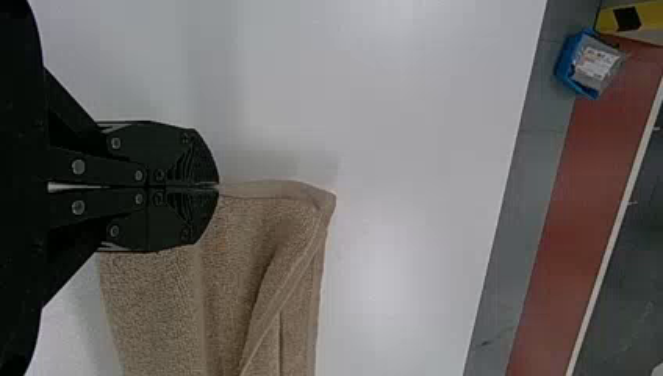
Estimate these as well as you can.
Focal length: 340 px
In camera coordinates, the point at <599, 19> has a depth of 1.6 m.
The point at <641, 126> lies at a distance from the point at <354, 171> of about 2.7 m.
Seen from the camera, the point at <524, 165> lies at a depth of 1.7 m.
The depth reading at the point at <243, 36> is 0.2 m.
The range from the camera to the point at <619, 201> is 2.3 m.
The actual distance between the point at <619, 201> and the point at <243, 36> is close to 2.9 m.
